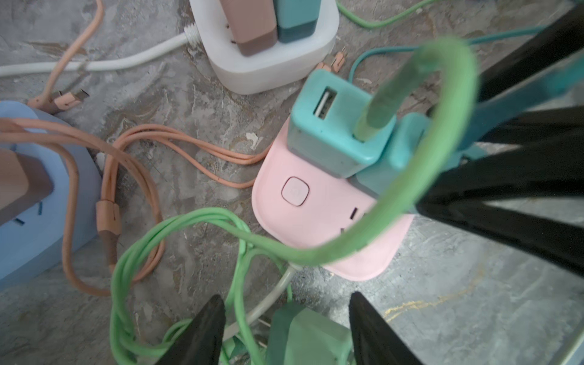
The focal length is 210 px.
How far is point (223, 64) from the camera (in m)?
0.136
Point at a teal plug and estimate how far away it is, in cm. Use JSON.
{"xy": [331, 104], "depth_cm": 8.4}
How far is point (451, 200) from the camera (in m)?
0.073
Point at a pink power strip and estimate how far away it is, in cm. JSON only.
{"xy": [307, 204], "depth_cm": 12.7}
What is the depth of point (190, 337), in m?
0.068
